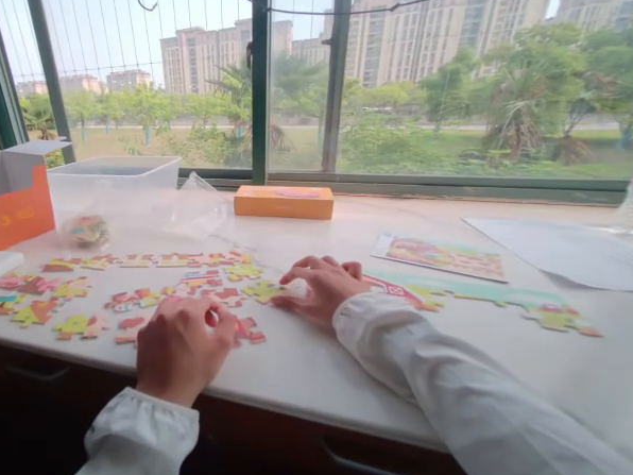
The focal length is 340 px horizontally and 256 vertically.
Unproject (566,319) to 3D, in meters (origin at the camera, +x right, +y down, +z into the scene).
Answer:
(0.279, 0.118, 0.561)

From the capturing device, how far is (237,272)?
1.828 ft

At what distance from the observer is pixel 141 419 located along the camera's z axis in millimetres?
288

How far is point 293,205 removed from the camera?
2.606 ft

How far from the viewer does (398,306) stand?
1.369 feet

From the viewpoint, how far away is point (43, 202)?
585mm

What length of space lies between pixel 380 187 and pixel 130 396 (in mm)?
895

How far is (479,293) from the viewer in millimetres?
587

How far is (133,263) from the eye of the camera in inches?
21.48

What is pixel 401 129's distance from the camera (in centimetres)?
579.5

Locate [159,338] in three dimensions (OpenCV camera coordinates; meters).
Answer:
(-0.154, 0.136, 0.337)

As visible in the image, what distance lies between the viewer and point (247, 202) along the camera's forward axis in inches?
31.15

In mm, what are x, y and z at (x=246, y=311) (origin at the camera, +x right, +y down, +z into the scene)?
(-93, 128, 468)

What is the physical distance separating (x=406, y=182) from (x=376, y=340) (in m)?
0.768

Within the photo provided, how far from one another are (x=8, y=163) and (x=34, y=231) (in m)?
0.213
